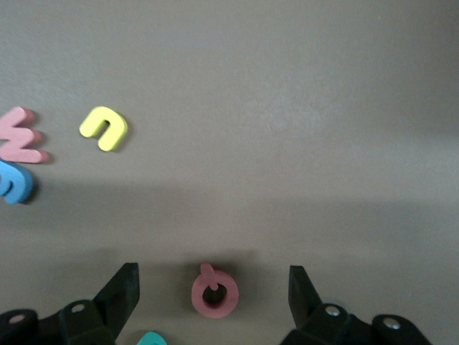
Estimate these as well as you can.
wrist frame vert delta from the gripper's centerline to the blue letter - up: 0.056 meters
the blue letter forward separation from the jaw tips along the tool axis - 0.014 meters
the blue letter offset from gripper (L/R) - left: 0.128 meters
